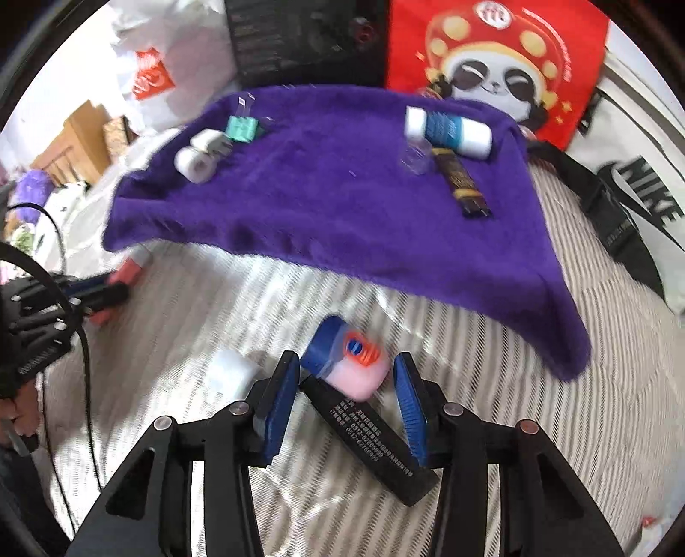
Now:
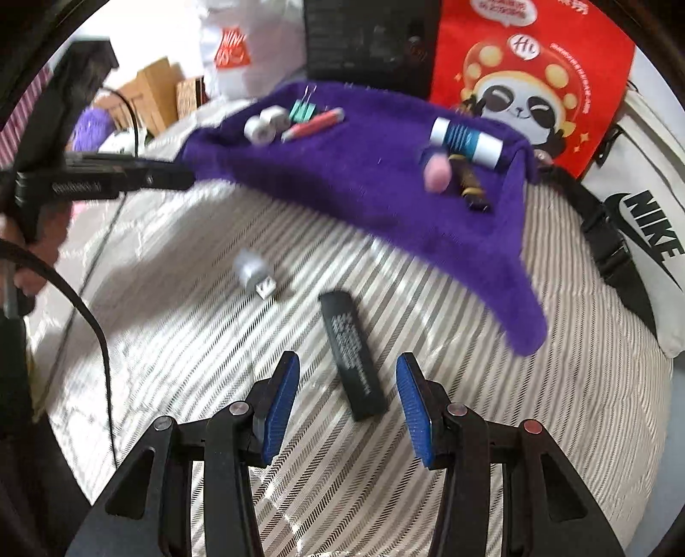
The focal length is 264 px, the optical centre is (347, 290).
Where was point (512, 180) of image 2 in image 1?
[514, 171]
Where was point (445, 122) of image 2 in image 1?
[419, 111]
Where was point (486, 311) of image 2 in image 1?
[526, 343]
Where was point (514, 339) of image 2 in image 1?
[559, 367]
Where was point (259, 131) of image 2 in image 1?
[196, 163]
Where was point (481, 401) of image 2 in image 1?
hidden
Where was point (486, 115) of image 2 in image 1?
[457, 95]
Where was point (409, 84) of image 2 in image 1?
[360, 73]
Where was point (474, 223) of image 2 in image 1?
[486, 234]
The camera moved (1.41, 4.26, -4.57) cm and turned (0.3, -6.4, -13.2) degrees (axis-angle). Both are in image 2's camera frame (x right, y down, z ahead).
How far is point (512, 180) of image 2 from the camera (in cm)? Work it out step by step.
Same point in image 1: (514, 171)
Lens distortion: too large to triangulate
Depth ≈ 19.2 cm
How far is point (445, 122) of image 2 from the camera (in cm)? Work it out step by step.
Same point in image 1: (419, 111)
Lens distortion: too large to triangulate
Depth ≈ 22.0 cm
